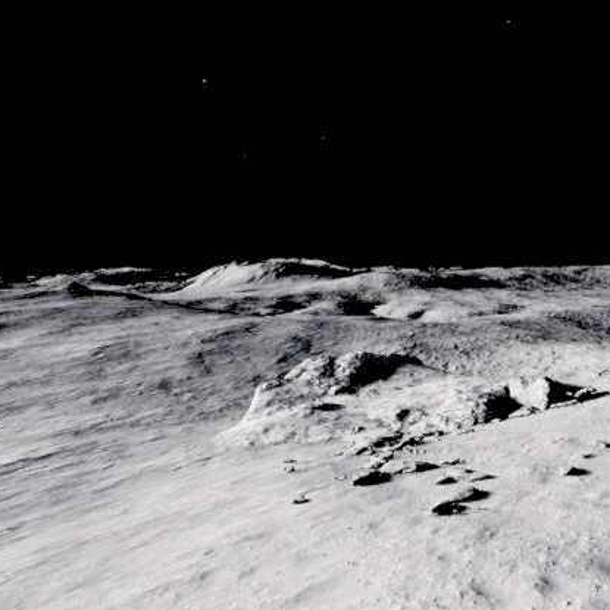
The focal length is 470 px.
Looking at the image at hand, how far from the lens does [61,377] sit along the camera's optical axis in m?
68.4

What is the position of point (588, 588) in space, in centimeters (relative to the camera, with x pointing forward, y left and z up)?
(658, -443, -445)

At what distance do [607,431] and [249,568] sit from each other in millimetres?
14047

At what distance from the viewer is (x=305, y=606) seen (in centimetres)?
769

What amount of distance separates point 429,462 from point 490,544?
334 inches

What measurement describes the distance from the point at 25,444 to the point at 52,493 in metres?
17.8

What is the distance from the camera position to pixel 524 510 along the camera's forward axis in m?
10.2

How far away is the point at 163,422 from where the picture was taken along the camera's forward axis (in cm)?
4233

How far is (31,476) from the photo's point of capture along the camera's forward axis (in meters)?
26.2

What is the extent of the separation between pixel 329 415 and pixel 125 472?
13746 millimetres

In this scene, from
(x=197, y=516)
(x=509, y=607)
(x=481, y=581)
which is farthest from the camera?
(x=197, y=516)

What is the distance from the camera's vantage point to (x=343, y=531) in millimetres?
11105

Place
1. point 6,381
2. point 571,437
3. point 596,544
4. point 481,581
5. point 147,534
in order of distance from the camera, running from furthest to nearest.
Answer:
point 6,381, point 571,437, point 147,534, point 596,544, point 481,581

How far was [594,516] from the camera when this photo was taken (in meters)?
9.18

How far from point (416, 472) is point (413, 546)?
6.65 m

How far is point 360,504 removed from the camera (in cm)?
1304

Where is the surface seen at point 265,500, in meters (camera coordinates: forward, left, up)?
(15.61, 1.35, -6.86)

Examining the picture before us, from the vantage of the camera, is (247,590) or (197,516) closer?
(247,590)

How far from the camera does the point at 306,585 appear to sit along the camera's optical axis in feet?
27.8

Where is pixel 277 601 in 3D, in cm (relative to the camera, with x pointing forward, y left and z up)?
(805, 51, -550)

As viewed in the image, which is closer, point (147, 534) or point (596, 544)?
point (596, 544)

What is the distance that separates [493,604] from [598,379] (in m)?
38.2
